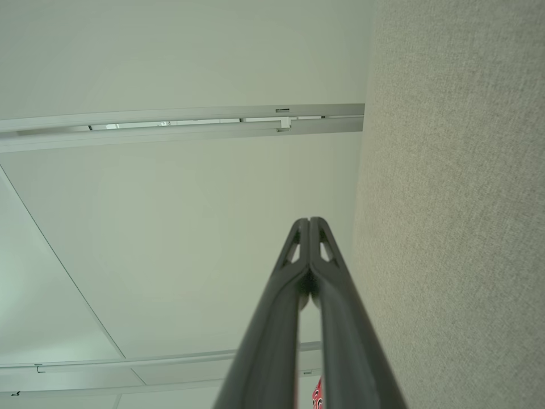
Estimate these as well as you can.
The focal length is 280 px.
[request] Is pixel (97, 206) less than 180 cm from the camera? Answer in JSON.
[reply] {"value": true}
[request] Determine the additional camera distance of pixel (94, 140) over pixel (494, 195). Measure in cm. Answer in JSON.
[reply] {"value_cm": 50.7}
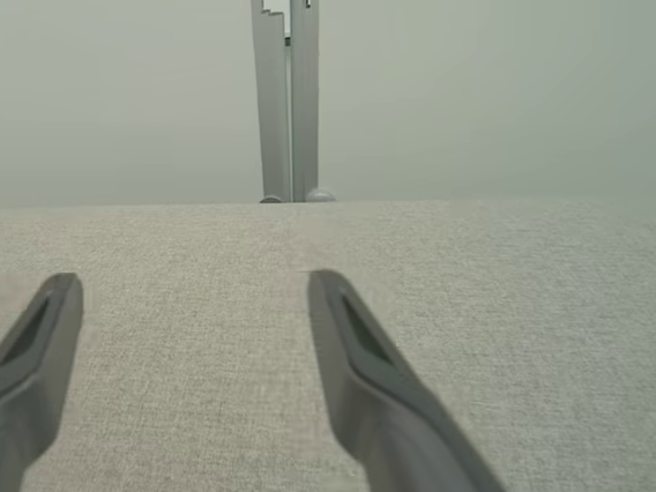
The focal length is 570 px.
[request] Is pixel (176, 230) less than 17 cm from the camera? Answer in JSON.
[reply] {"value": false}
